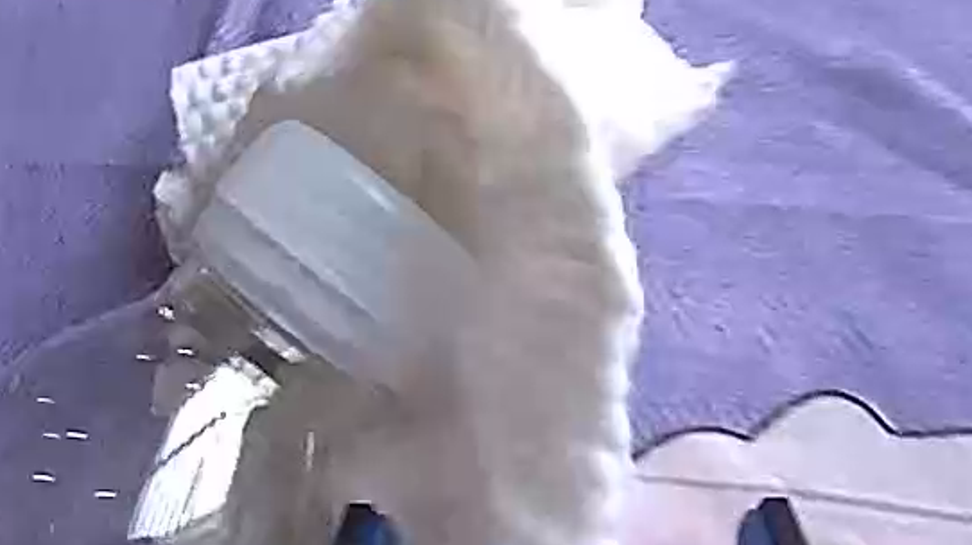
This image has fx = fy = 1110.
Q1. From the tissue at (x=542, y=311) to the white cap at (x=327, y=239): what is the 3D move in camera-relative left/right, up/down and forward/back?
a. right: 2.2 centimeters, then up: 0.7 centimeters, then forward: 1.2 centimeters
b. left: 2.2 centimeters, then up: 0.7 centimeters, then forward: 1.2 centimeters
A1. b

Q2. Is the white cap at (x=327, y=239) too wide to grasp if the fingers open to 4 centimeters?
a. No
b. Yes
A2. a

